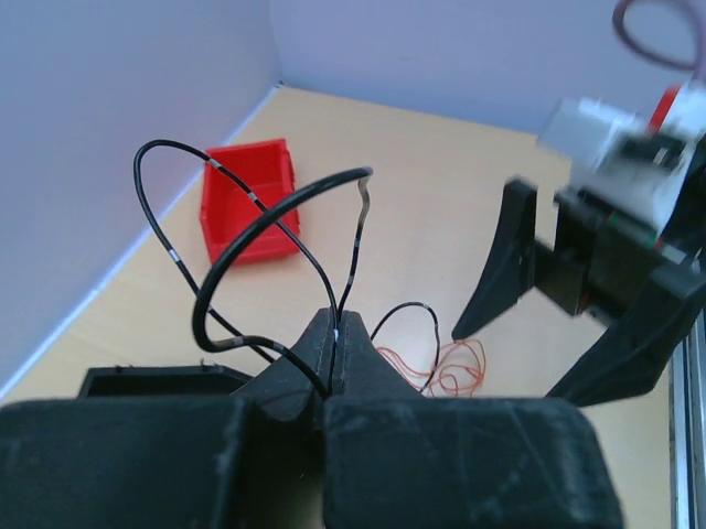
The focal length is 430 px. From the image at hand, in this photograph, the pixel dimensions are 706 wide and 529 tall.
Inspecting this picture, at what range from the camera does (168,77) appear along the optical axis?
60.7 cm

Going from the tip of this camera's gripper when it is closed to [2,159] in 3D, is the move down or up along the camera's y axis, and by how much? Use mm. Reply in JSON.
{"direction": "up", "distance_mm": 130}

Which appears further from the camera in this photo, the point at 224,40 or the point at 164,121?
the point at 224,40

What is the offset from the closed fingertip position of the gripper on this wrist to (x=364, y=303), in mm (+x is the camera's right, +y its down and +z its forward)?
(17, 26, 403)

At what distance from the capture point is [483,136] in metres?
0.742

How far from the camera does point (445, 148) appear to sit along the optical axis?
726 millimetres

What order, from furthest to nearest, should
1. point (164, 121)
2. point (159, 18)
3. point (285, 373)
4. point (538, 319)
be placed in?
1. point (164, 121)
2. point (159, 18)
3. point (538, 319)
4. point (285, 373)

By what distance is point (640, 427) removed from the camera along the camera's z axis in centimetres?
44.7

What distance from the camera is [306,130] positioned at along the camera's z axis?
0.774 meters

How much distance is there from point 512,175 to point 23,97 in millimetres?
637

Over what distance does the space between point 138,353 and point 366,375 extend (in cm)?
52.1

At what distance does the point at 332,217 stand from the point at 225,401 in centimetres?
61.6

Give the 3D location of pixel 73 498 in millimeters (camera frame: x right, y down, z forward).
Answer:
(-20, 16, 30)

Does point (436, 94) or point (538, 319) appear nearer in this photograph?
point (538, 319)

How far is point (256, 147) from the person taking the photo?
63.1 centimetres

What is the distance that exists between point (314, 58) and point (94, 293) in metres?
0.572

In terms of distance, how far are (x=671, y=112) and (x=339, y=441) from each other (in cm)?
24.2

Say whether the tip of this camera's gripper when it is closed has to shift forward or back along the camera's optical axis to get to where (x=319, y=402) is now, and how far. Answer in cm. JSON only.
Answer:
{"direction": "back", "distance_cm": 7.4}

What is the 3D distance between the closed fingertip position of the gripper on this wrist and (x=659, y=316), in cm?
16.8

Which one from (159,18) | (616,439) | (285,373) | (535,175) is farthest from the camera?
(535,175)

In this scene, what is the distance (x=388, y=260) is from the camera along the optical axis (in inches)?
23.27

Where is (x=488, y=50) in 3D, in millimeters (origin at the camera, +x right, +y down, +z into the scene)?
(213, -357, 692)

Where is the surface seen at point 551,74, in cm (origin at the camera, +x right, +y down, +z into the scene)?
(31.2, -31.4, 68.4)

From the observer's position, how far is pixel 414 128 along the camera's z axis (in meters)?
0.763

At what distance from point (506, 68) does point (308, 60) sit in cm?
37.0

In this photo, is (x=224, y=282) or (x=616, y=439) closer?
(x=616, y=439)

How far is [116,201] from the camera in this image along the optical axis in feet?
1.912
